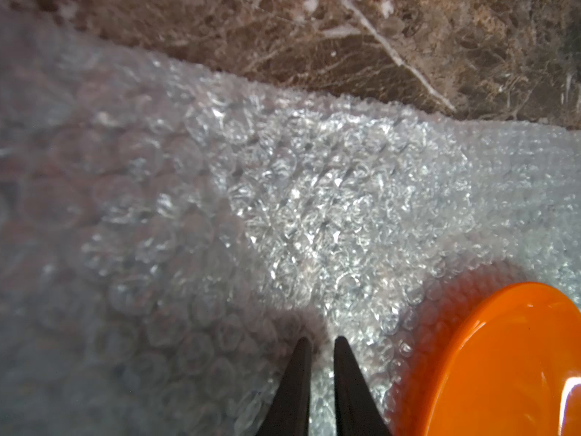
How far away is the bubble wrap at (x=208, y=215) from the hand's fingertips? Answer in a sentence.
From the end effector fingertips to the bubble wrap it is 6.4 cm.
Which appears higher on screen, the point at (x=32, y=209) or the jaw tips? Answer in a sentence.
The point at (x=32, y=209) is higher in the photo.
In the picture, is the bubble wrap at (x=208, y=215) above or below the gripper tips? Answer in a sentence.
The bubble wrap at (x=208, y=215) appears above the gripper tips in the picture.
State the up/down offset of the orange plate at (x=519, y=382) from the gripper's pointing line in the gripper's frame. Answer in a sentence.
Aligning the fingers with the orange plate, as seen in the wrist camera, takes a vertical move of 5.1 cm down.
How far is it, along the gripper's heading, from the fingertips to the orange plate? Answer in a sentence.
Looking down the gripper's axis, the fingertips are behind the orange plate by 1.7 cm.
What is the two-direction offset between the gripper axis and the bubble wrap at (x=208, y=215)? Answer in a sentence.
The in-plane displacement from the gripper axis to the bubble wrap at (x=208, y=215) amounts to 4.0 cm to the left and 4.7 cm up.
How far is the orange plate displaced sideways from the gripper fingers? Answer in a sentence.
The off-center distance of the orange plate from the gripper centerline is 10.8 cm to the right.
